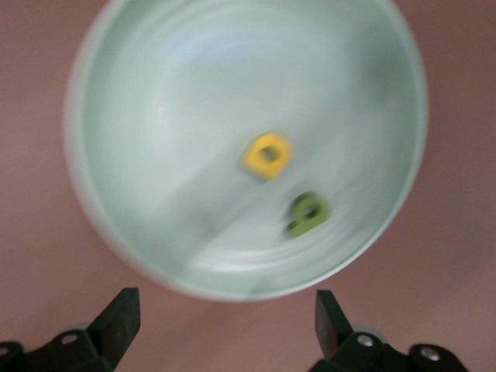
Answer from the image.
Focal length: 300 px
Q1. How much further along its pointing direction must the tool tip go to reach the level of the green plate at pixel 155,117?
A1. 2.1 cm

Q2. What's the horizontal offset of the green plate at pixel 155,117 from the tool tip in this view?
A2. 4.4 cm left

